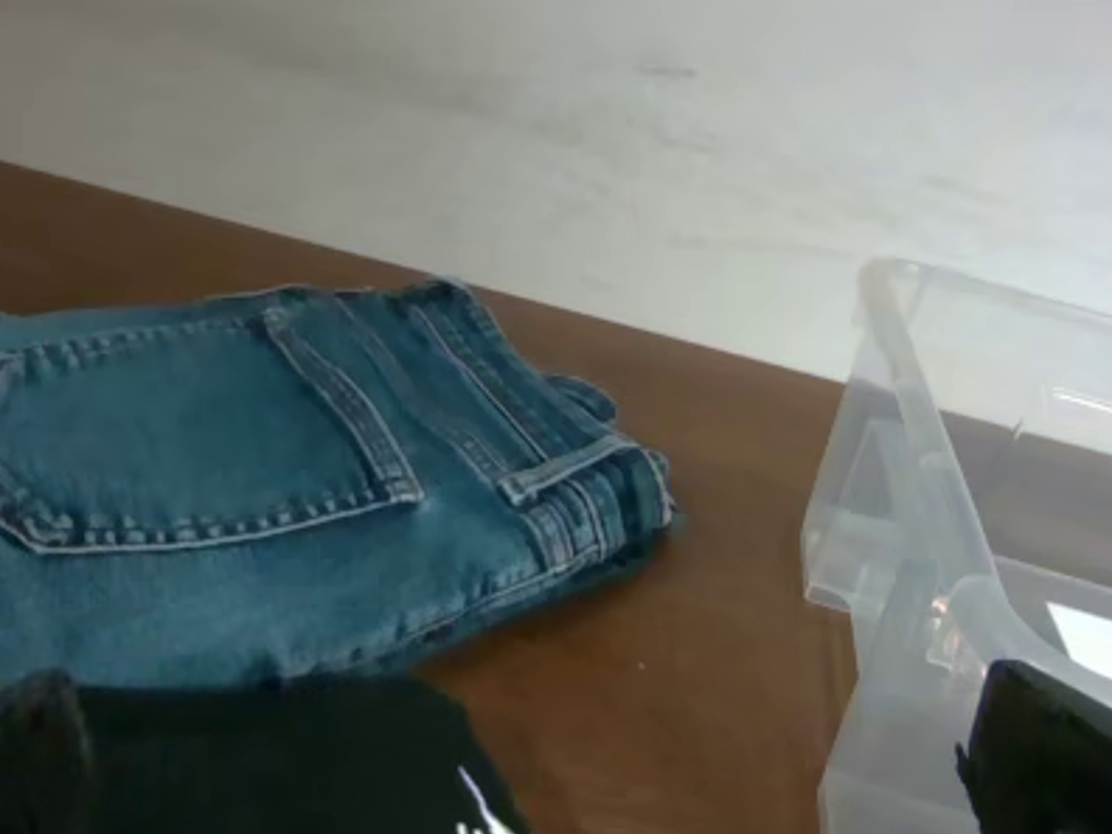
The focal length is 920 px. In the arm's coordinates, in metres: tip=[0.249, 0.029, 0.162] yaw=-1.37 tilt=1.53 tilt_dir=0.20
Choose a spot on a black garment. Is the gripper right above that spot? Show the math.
Black garment: pixel (285, 790)
Where the gripper would land: below the picture
Offset right in the picture ≈ -0.039 m
Offset up in the picture ≈ 0.095 m
Picture right, in the arm's axes = (cos(yaw), sin(yaw)) = (cos(-1.37), sin(-1.37)) = (0.199, -0.980)
Picture up, in the arm's axes = (-sin(yaw), cos(yaw)) = (0.980, 0.199)
Move = offset right × picture right + offset up × picture up = -0.039 × (0.199, -0.980) + 0.095 × (0.980, 0.199) = (0.085, 0.057) m
New position = tip + move = (0.249, 0.029) + (0.085, 0.057) = (0.334, 0.086) m
Length of the move = √(0.085² + 0.057²) = 0.102 m
Lined up (within 0.02 m)? 0.102 ≥ 0.02, so no
